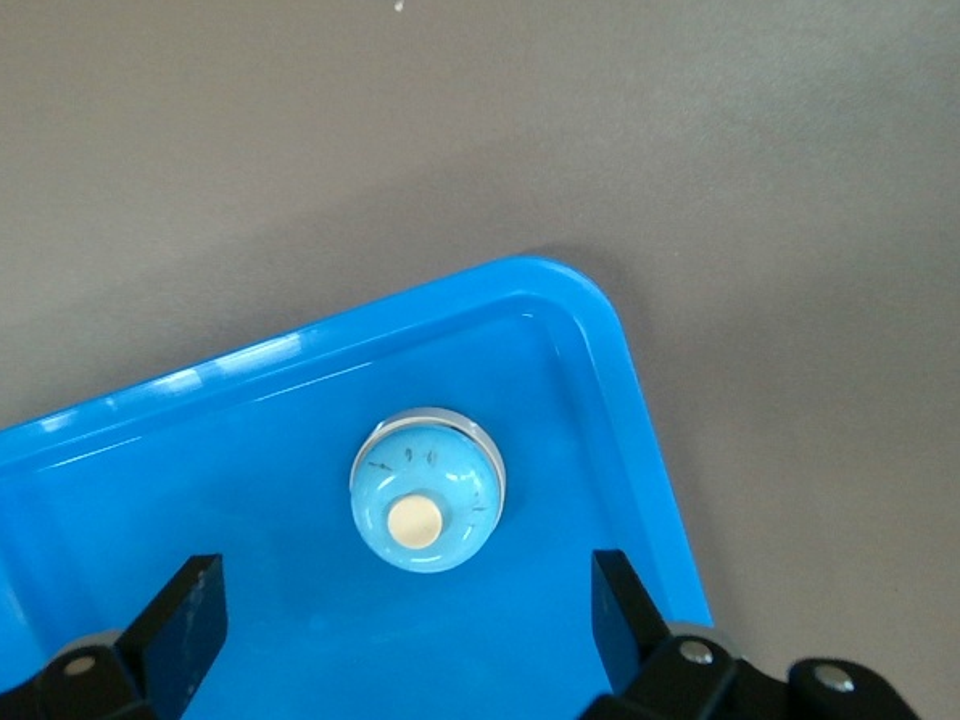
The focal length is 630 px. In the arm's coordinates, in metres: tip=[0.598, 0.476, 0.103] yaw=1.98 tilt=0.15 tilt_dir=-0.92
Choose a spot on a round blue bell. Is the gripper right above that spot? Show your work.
Round blue bell: pixel (427, 492)
Going straight down, the gripper lands at: (443, 470)
Error right in the picture ≈ -0.005 m
Error up in the picture ≈ -0.007 m
Picture right, in the arm's axes = (cos(yaw), sin(yaw)) = (cos(1.98), sin(1.98)) = (-0.398, 0.917)
Picture up, in the arm's axes = (-sin(yaw), cos(yaw)) = (-0.917, -0.398)
Move = error right × picture right + error up × picture up = -0.005 × (-0.398, 0.917) + (-0.007) × (-0.917, -0.398) = (0.008, -0.002) m
New position = tip + move = (0.598, 0.476) + (0.008, -0.002) = (0.606, 0.474) m
Length of the move = √(0.008² + (-0.002)²) = 0.008 m
Lined up (within 0.02 m)? 0.008 < 0.02, so yes
